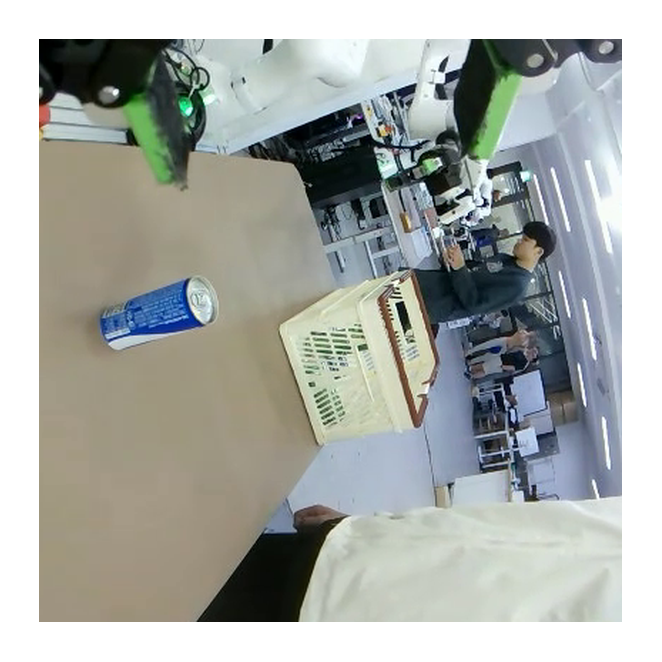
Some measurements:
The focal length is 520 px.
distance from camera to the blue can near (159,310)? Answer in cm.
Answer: approximately 53.4 cm
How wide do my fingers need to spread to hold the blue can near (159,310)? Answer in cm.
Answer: approximately 5.1 cm
